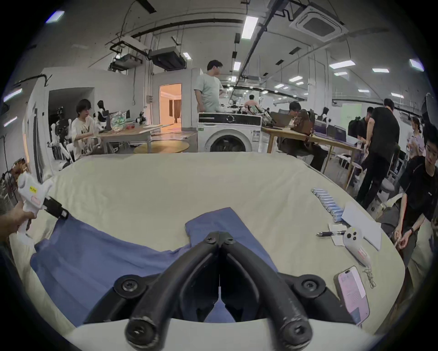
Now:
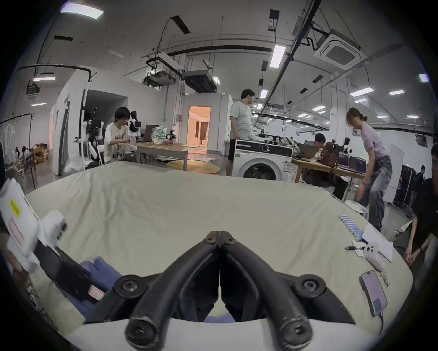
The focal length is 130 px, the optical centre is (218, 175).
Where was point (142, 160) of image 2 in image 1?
[112, 150]
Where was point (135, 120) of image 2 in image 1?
[102, 109]
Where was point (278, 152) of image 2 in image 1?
[246, 121]
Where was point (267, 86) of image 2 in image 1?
[241, 58]
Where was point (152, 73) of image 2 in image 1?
[118, 57]
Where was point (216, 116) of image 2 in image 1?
[188, 92]
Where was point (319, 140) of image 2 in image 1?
[294, 109]
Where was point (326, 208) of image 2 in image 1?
[298, 180]
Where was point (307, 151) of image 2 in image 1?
[280, 119]
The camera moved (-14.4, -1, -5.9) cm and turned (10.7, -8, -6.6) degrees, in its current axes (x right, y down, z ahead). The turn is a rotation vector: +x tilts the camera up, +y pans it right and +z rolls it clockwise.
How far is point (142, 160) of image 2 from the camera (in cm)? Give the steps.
Match in image 1: (112, 150)
Lens distortion: too large to triangulate
Estimated depth ≈ 162.3 cm
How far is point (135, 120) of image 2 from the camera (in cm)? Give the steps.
Match in image 1: (102, 109)
Lens distortion: too large to triangulate
Estimated depth ≈ 297.3 cm
